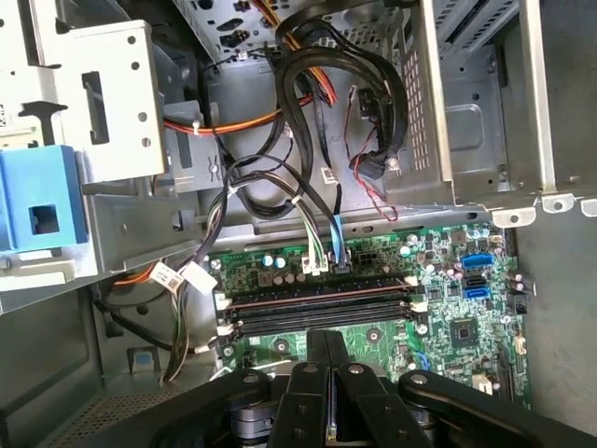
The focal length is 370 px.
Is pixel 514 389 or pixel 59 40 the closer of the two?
pixel 59 40

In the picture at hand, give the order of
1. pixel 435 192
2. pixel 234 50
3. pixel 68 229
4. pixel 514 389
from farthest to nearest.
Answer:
pixel 514 389 → pixel 234 50 → pixel 435 192 → pixel 68 229

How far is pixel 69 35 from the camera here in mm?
144

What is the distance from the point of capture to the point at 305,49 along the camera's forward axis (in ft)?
0.610

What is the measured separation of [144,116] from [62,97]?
3.4cm

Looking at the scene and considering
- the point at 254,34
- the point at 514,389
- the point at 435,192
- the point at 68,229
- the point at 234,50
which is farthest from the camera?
the point at 514,389

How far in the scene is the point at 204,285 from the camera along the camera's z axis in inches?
10.67

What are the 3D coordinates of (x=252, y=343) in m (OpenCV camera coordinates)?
(-0.038, 0.095, 0.301)

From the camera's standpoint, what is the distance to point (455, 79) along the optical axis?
0.971 ft

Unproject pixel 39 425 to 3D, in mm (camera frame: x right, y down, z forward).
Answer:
(-169, 129, 238)

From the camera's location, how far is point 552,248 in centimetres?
25.0

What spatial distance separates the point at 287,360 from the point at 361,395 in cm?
21.2

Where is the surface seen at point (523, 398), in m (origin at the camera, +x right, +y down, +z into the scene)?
(0.183, 0.138, 0.296)

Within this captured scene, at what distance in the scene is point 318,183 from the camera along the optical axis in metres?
0.301

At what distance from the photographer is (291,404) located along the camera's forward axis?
89 mm

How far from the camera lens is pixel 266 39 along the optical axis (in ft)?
0.847

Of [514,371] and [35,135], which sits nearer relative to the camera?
[35,135]

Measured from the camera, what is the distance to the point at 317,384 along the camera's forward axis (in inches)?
4.01

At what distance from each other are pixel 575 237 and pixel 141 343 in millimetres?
332

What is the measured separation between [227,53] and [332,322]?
220mm

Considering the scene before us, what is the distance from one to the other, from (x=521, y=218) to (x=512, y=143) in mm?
172

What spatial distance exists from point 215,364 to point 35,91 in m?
0.231

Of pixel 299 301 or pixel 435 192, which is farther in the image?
pixel 299 301
